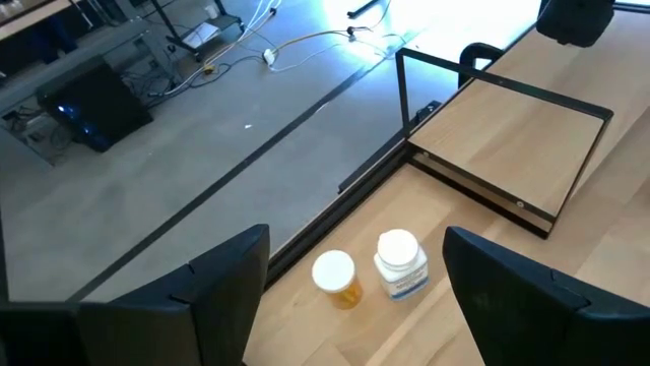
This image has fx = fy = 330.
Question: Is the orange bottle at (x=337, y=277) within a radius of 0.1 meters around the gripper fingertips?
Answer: No.

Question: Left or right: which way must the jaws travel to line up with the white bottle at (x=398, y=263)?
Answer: Right.

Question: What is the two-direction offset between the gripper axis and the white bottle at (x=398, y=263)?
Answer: Right: 0.055 meters, down: 0.118 meters.

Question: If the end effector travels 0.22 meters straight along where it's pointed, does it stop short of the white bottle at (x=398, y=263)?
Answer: No.

